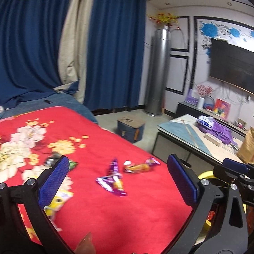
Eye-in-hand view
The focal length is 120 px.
Find the real distance, not the image one, between the low coffee table at (x=185, y=129) and the blue box at (x=130, y=129). Answer in a sentence.
In the real scene, the low coffee table at (x=185, y=129) and the blue box at (x=130, y=129) are separated by 2.0 feet, point to point.
How far away does the purple bag at (x=218, y=130) sit from the point where this was shot? Answer in a sentence.
The camera sees the purple bag at (x=218, y=130) at a depth of 2.8 feet.
Let me know the depth of the low coffee table at (x=185, y=129). Answer in a sentence.
Relative to the camera, the low coffee table at (x=185, y=129) sits at a depth of 3.1 feet.
